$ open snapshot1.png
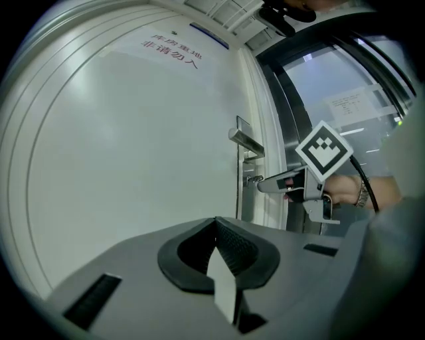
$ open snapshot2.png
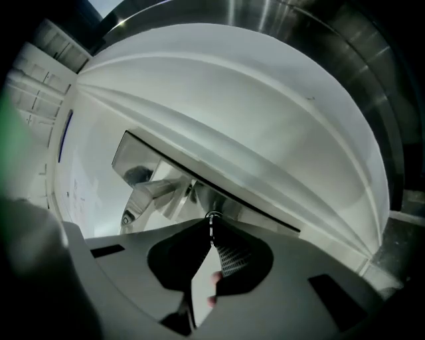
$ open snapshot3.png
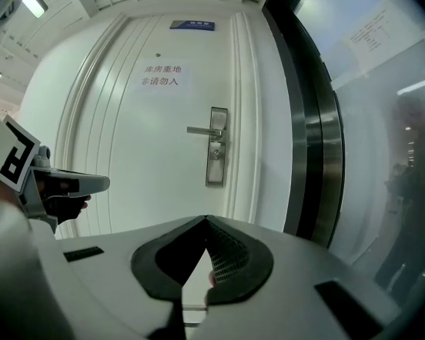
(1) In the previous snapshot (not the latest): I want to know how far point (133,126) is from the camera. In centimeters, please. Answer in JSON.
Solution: {"result_cm": 13.4}
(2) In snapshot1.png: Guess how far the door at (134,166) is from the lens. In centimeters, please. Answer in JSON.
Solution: {"result_cm": 12.5}
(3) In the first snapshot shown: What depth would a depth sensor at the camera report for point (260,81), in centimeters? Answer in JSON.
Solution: {"result_cm": 40.6}
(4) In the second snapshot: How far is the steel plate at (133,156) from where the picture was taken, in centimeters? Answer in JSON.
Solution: {"result_cm": 13.3}
